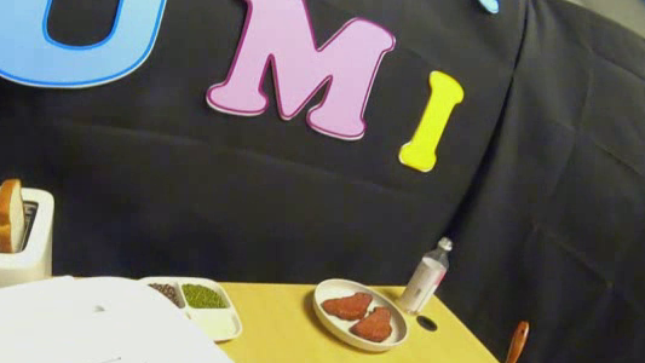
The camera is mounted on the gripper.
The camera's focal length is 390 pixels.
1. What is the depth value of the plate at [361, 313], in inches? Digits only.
28.9
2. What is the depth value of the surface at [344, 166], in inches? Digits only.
31.3
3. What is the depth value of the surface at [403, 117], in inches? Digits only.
32.9
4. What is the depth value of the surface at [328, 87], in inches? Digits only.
28.4
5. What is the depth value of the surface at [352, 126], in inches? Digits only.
30.5
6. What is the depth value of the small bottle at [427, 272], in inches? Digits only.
33.0
